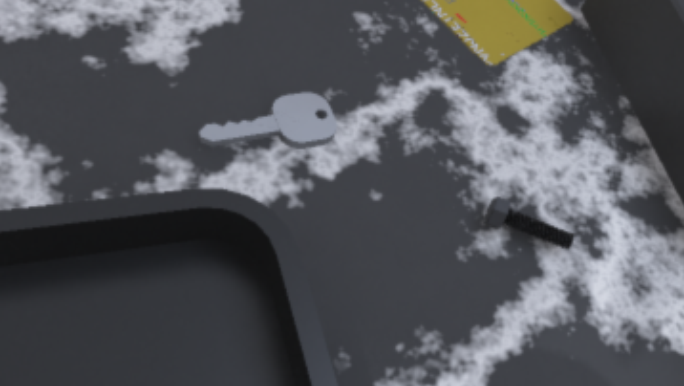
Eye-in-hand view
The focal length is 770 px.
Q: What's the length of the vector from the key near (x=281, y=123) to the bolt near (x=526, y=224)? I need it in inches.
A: 3.3 inches
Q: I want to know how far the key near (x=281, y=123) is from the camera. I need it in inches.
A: 9.8 inches
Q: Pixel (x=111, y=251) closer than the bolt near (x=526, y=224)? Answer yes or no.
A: Yes
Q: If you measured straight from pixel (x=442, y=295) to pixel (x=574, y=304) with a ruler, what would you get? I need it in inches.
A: 1.7 inches
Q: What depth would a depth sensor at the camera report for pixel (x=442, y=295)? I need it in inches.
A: 9.1 inches
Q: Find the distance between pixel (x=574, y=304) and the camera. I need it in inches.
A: 9.4 inches
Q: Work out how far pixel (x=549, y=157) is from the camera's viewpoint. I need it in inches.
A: 10.6 inches
